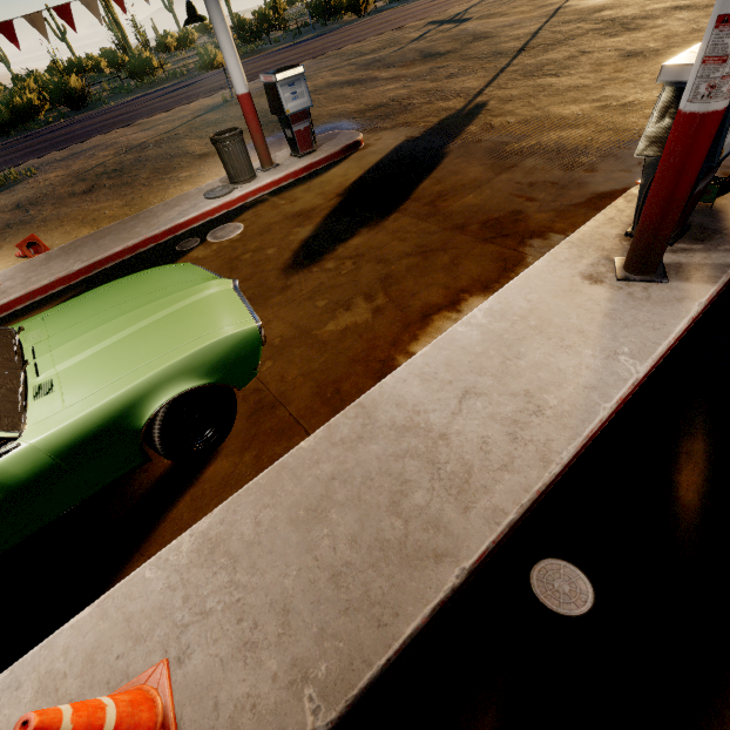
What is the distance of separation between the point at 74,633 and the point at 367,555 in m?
1.87

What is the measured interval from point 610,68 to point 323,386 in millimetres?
11378

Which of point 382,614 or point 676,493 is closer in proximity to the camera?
point 382,614

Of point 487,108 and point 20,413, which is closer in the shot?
point 20,413

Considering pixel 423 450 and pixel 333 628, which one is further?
pixel 423 450

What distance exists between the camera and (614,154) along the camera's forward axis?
20.0ft

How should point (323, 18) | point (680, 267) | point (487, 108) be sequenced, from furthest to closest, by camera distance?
1. point (323, 18)
2. point (487, 108)
3. point (680, 267)

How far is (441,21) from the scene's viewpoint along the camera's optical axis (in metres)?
18.5

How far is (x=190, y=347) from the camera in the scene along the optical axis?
9.43 ft

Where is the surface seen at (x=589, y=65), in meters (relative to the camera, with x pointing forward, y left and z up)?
(9.77, -5.81, 7.76)

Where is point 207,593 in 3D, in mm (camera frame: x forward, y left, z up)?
(2324, 981, -1418)

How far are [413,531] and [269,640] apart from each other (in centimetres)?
101

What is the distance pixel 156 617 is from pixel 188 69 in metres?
31.5

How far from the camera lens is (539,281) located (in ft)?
12.7

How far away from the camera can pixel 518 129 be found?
7723mm

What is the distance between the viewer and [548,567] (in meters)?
2.28

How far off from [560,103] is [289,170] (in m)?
6.16

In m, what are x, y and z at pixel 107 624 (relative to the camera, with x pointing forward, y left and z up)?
(2.30, 1.58, -1.60)

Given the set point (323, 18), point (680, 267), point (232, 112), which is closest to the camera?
point (680, 267)

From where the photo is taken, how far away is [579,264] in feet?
12.9

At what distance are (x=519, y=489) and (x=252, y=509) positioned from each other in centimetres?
182

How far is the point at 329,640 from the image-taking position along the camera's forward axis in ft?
6.72

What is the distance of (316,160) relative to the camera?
8072mm
